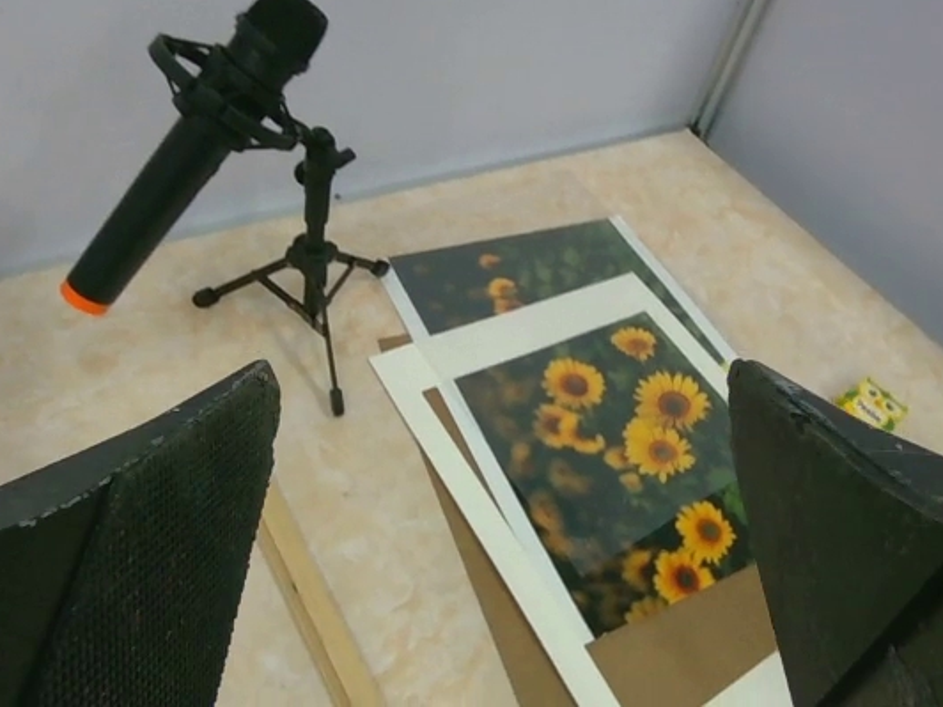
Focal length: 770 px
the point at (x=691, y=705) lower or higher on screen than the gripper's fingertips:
lower
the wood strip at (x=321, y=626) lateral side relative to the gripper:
left
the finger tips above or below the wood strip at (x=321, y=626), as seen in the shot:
above
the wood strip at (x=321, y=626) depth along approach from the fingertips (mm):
65
